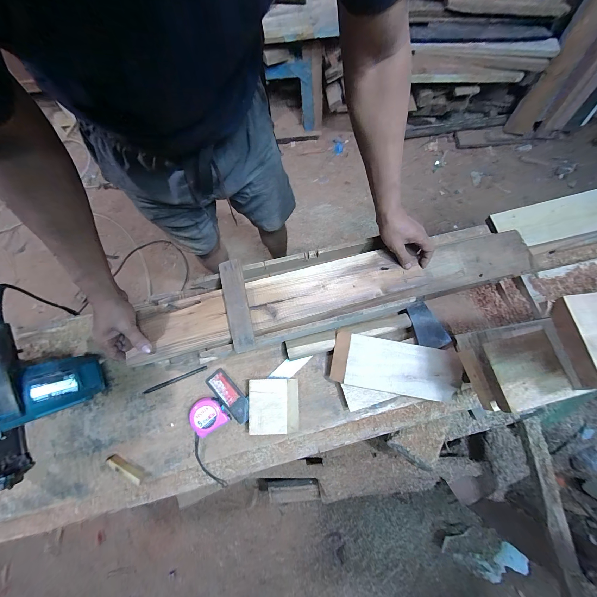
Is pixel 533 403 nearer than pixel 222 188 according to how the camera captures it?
Yes

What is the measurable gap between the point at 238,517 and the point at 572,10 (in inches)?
111.89

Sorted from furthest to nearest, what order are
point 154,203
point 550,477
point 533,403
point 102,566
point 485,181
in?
point 485,181, point 102,566, point 550,477, point 154,203, point 533,403

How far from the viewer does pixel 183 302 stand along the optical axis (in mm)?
514

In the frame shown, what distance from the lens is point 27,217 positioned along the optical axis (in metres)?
0.349

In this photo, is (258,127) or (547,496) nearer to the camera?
(258,127)

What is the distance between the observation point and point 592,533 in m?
1.151

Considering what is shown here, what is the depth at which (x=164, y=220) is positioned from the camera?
615 millimetres

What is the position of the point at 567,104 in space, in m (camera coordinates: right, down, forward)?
(1.470, -1.059, 1.371)

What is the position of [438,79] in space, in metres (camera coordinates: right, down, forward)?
(0.719, -1.127, 1.295)

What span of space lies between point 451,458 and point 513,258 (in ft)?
2.407

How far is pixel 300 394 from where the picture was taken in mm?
558

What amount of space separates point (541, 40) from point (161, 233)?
2.078 m

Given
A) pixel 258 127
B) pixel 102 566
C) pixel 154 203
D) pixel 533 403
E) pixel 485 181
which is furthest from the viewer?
pixel 485 181

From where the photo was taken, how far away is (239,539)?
119.3cm

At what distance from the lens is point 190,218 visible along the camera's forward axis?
667 mm

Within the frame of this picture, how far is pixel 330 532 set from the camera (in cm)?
120.8

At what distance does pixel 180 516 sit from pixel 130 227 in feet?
4.760

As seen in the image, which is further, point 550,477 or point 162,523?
point 162,523

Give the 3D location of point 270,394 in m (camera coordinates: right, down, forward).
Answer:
(-0.059, 0.201, 0.528)

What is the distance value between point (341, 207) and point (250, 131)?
1.045 meters

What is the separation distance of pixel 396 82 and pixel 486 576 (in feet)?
6.337

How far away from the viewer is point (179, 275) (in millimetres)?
1307
